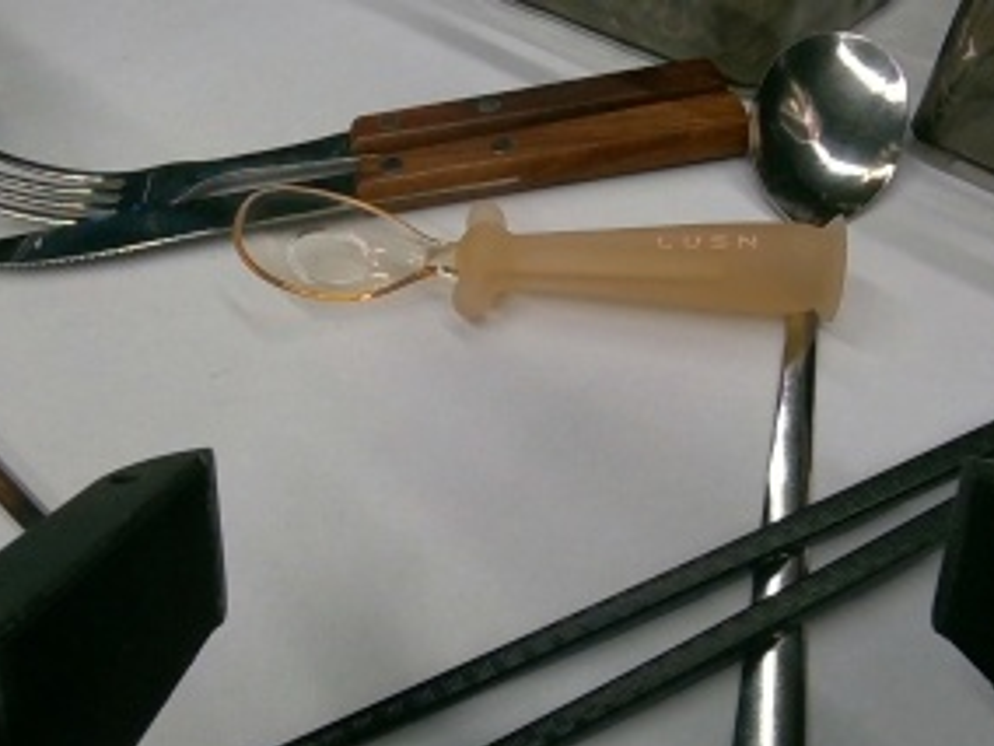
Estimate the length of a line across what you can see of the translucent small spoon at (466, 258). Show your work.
True span ≈ 13.9 cm
Endpoints: (234, 243), (842, 283)
Apparent span = √((842 - 234)² + (283 - 243)²) = 609 px
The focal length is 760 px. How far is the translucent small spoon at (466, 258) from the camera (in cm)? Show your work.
Distance = focal length · true span / apparent span = 760 · 13.9 / 609 = 17.3 cm
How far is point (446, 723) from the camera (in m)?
0.12
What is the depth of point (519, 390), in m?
0.15
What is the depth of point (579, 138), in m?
0.18
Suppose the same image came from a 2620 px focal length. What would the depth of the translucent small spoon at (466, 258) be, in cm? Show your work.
Distance = focal length · true span / apparent span = 2620 · 13.9 / 609 = 59.8 cm
